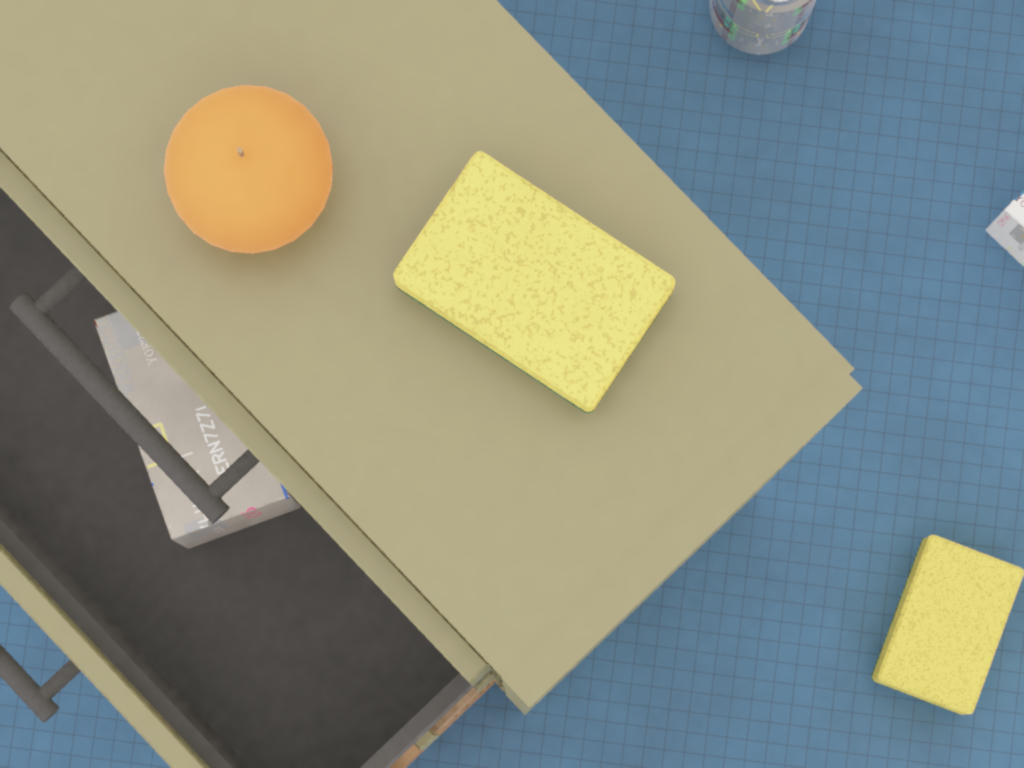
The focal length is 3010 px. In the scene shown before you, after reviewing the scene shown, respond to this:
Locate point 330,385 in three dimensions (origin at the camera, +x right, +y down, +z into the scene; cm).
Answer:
(-8.0, 0.1, 131.9)

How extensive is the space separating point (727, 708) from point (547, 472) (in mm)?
648

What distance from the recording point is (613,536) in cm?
131.1

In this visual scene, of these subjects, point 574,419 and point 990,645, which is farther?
point 990,645

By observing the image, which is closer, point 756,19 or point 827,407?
point 827,407

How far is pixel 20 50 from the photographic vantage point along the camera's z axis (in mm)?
1336

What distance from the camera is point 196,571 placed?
5.088ft

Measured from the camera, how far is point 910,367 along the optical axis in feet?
6.406

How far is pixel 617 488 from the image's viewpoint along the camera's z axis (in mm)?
1313

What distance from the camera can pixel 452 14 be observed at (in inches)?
52.66

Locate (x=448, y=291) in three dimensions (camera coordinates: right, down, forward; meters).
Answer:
(-0.027, -0.040, 1.294)

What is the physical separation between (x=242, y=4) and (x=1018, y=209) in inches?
27.59

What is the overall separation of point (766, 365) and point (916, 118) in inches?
27.16

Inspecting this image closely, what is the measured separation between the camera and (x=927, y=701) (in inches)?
75.69

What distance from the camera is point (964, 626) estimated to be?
1.894 metres

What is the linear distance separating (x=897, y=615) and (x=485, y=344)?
0.673m

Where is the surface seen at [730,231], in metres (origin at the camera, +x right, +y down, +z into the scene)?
(0.143, -0.100, 1.963)

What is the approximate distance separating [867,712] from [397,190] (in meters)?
0.723

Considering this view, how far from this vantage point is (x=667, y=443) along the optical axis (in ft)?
4.316

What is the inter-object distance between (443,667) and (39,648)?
0.472 m
